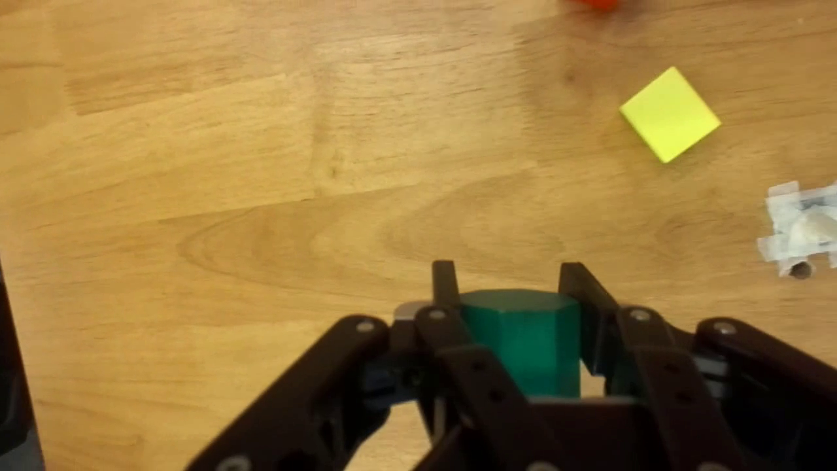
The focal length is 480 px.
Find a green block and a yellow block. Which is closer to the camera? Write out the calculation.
Green block: at (521, 321), depth ≈ 13.9 cm
Yellow block: at (667, 112), depth ≈ 21.7 cm
Comparison: 13.9 < 21.7
Answer: green block
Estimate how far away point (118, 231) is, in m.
0.33
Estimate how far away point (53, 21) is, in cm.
32.1
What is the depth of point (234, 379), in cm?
32.5
